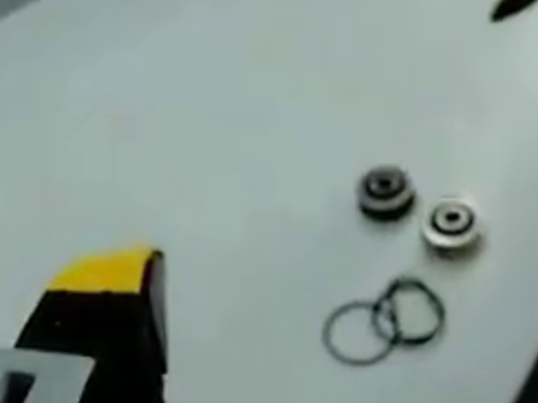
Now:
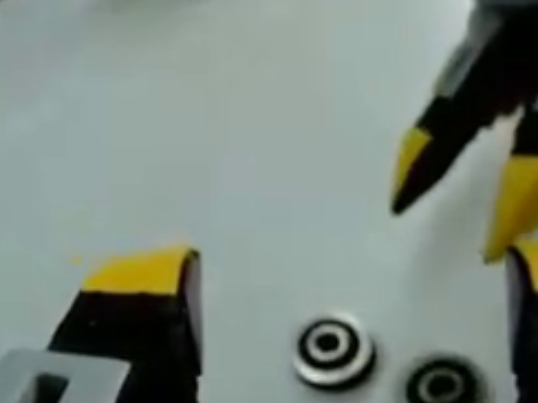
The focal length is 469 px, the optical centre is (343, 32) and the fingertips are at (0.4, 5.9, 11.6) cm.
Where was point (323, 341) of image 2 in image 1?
[381, 182]
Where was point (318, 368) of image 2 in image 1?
[375, 199]
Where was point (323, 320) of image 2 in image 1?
[382, 167]
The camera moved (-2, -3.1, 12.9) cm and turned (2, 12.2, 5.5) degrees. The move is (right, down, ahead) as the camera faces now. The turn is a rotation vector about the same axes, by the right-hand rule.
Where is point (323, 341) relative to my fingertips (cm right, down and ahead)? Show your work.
In image 1: (381, 182)
Lens distortion: too large to triangulate
Depth by eye ≈ 19.0 cm
Right of the camera ≈ -1.0 cm
Down from the camera ≈ 14.9 cm
Offset = (right, down, depth) − fingertips = (-1.0, 14.9, 19.0) − (0.4, 5.9, 11.6) = (-1.4, 9.0, 7.4) cm
If I closed now, would that point be between the fingertips? no
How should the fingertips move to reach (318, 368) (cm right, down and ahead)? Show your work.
In image 1: (375, 199)
Lens distortion: too large to triangulate
Depth by eye ≈ 17.7 cm
Right of the camera ≈ -1.2 cm
Down from the camera ≈ 15.6 cm
Offset = (right, down, depth) − fingertips = (-1.2, 15.6, 17.7) − (0.4, 5.9, 11.6) = (-1.6, 9.7, 6.1) cm
If I closed now, would that point be between the fingertips? no
